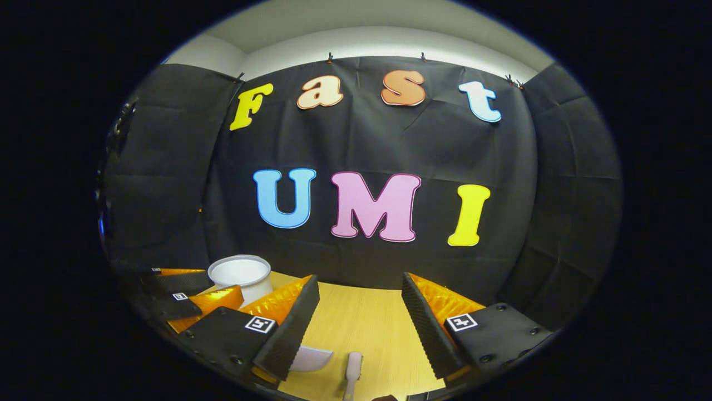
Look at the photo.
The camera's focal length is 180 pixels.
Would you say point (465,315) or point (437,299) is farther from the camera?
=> Point (437,299).
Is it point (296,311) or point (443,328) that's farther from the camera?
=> Point (296,311).
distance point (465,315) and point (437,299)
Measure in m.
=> Approximately 0.033m.
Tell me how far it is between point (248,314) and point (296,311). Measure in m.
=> Approximately 0.035m.
